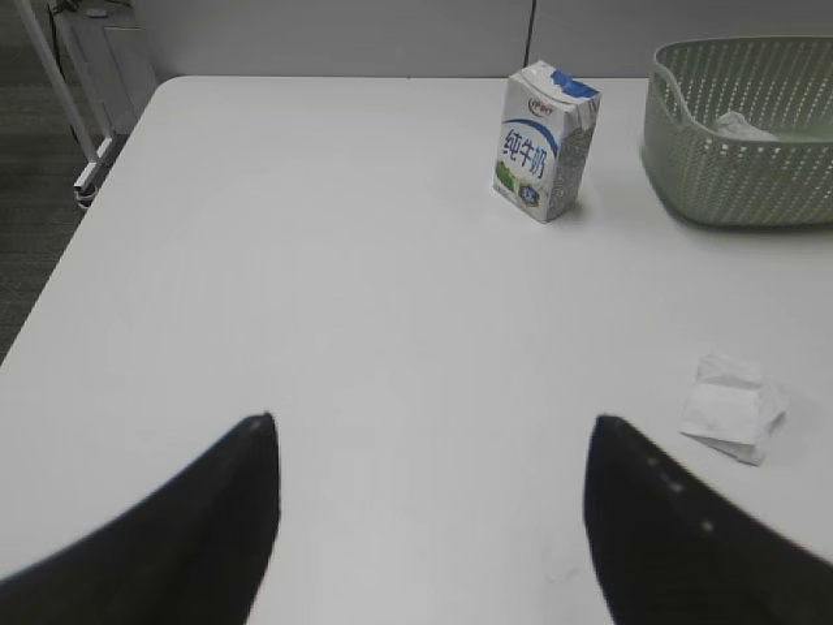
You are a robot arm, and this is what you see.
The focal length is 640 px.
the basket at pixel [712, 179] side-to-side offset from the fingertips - Right by 8 in
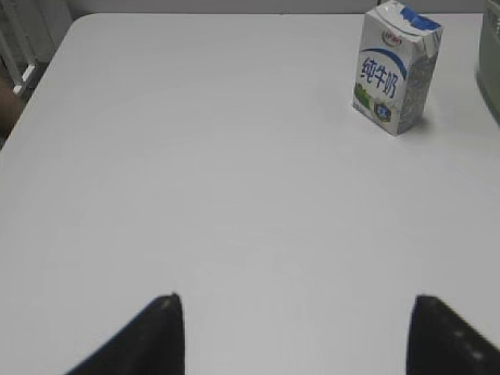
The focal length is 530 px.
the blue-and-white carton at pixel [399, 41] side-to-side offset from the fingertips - Right by 4 in
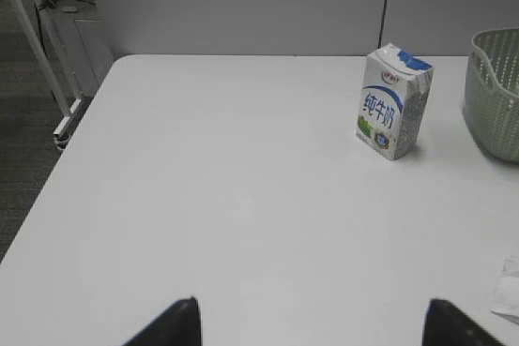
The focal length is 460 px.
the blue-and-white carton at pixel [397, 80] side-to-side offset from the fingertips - Right by 4 in
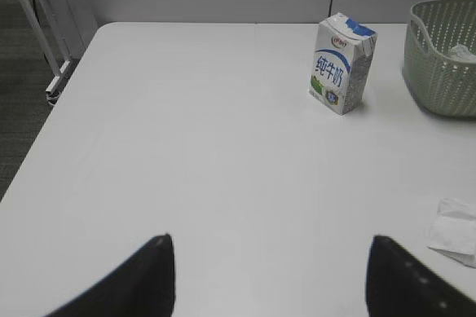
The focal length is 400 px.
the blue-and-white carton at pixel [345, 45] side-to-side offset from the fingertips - Right by 4 in
